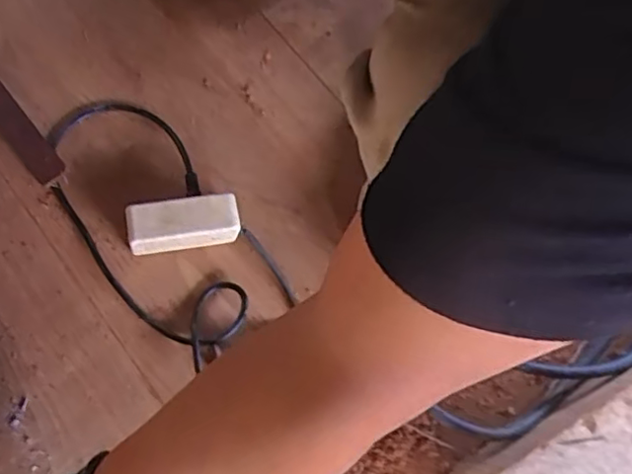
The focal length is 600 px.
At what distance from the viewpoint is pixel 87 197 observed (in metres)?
0.584

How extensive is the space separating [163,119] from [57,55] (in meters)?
0.141

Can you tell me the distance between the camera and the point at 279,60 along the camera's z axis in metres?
0.671

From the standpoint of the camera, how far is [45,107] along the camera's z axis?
599 mm

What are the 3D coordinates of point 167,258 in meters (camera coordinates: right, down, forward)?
(-0.151, 0.021, 0.592)

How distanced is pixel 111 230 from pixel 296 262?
0.634ft

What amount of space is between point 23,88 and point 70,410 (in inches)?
13.44

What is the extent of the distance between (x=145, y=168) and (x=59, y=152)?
0.091 metres

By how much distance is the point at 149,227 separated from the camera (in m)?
0.541

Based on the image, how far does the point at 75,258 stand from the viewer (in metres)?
0.571

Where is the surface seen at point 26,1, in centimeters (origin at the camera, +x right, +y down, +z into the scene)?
(-32.7, -26.9, 62.5)

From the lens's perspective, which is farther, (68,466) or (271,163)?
(271,163)

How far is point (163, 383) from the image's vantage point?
56.1 cm

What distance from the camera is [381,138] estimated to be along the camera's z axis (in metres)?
0.295

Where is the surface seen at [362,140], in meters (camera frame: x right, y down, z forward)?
(0.021, -0.049, 0.315)

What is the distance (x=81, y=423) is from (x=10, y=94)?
350 mm

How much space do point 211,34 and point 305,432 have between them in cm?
50.5

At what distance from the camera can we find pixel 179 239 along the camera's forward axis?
0.560 meters

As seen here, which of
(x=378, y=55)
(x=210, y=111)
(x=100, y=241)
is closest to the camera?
(x=378, y=55)

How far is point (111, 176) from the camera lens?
59.6 cm

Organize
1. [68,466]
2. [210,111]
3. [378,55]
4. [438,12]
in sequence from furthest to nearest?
[210,111] > [68,466] > [378,55] > [438,12]

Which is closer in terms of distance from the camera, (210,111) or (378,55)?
(378,55)

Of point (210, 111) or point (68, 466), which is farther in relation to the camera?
point (210, 111)
